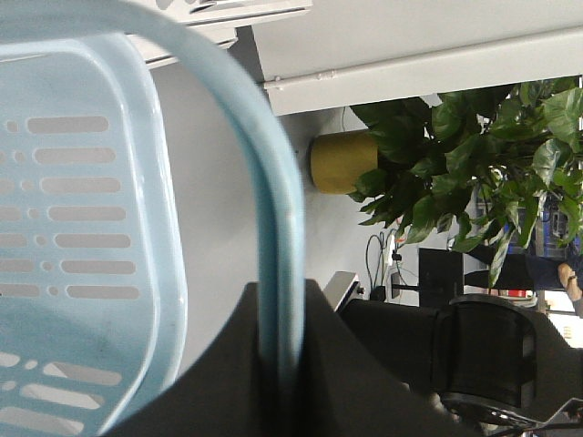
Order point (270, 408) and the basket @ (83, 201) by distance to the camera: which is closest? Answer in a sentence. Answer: Of point (270, 408) and the basket @ (83, 201), the shallower in depth is point (270, 408).
